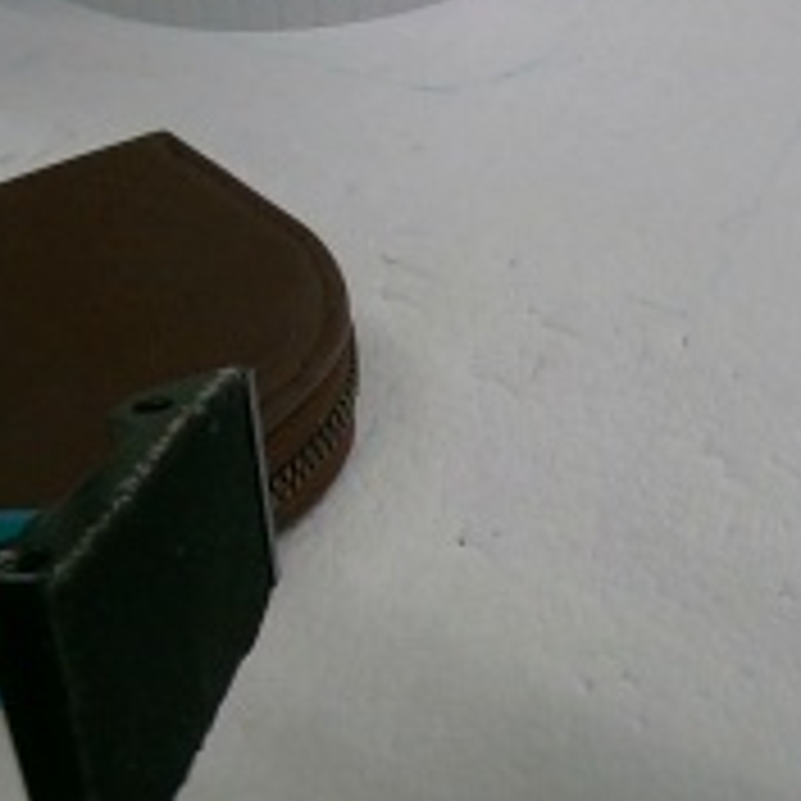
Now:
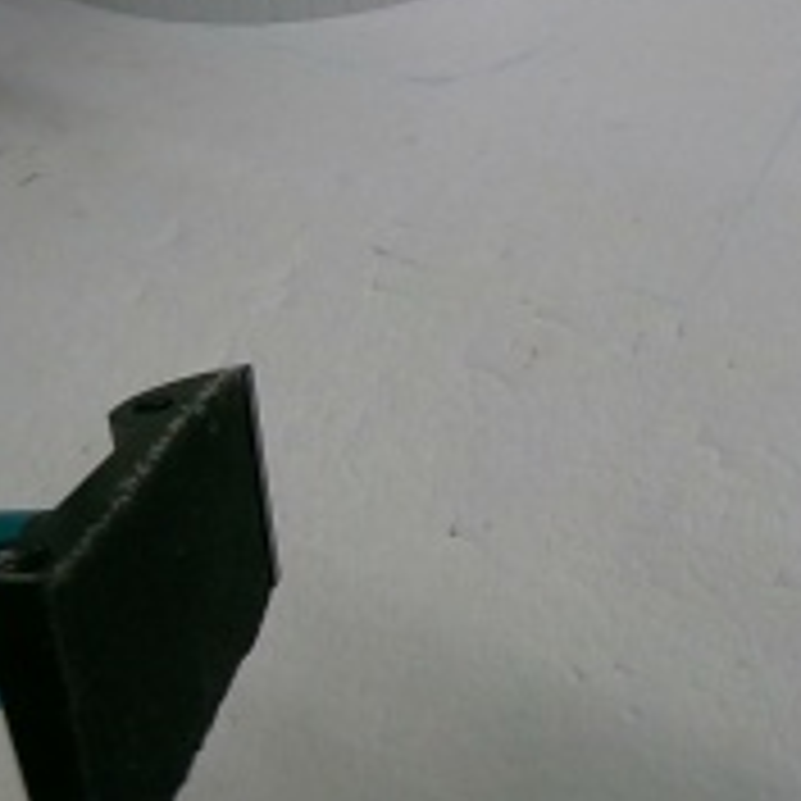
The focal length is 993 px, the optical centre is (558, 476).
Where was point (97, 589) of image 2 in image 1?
on the gripper
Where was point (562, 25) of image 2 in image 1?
[567, 34]
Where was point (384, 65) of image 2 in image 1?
[391, 74]
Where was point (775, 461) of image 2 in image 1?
[780, 472]
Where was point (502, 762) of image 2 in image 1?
[512, 770]
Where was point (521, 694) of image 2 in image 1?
[530, 702]
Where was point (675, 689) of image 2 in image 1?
[682, 698]
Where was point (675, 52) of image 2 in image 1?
[680, 62]
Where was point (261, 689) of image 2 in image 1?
[273, 696]
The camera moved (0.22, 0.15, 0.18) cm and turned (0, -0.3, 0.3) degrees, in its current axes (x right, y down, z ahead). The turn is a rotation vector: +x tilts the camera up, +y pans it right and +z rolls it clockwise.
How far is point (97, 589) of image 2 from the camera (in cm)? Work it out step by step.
Match in image 1: it moves with the camera, so can't triangulate
Depth: about 7.3 cm
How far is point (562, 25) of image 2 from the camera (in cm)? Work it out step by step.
Match in image 1: (567, 34)
Lens distortion: small
With the camera's turn undone = (567, 34) rotated by (0, 0.3, -0.3) degrees = (570, 34)
Disparity in y = 34 - 25 = 9 px, too small to triangulate
Depth: about 27.5 cm
